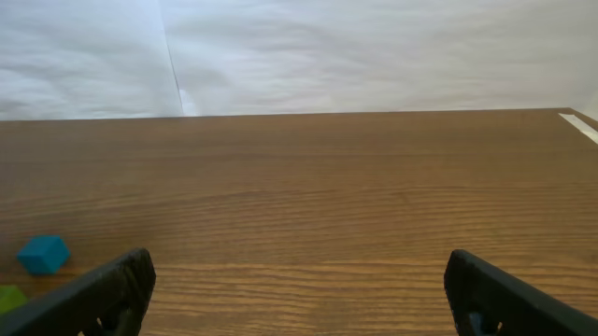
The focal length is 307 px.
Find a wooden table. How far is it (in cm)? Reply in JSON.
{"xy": [356, 186], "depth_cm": 41.8}
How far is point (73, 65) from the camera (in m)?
0.573
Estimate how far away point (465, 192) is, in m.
0.402
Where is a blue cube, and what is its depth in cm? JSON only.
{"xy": [43, 253], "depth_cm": 29.8}
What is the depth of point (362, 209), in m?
0.379
